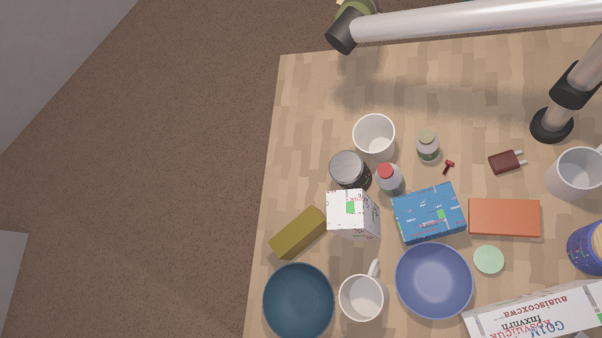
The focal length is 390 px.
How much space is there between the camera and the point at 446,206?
2.440 feet

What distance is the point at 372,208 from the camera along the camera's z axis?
775mm

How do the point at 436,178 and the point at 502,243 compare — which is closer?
the point at 502,243

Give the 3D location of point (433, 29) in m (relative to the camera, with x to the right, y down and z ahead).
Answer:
(0.187, -0.196, 0.554)

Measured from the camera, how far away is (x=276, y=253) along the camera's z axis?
0.84 m

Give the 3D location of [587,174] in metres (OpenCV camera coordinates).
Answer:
(0.544, 0.010, 0.747)

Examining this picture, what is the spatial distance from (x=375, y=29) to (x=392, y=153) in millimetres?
327

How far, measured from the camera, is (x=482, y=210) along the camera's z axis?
76.8 cm

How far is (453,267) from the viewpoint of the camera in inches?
30.71

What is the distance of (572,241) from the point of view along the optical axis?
69.6 centimetres

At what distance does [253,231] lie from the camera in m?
1.87

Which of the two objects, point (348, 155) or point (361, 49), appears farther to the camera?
point (361, 49)

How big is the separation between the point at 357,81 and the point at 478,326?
0.60m

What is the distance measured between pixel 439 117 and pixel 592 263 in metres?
0.40

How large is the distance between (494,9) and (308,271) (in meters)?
0.61

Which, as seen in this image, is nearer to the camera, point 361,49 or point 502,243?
point 502,243

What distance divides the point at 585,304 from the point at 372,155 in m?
0.43

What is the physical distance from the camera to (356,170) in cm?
79.3

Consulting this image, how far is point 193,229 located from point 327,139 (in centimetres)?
125.2

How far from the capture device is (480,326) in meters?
0.61

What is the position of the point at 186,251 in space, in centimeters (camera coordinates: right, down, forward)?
(-57.2, 41.4, 196.3)
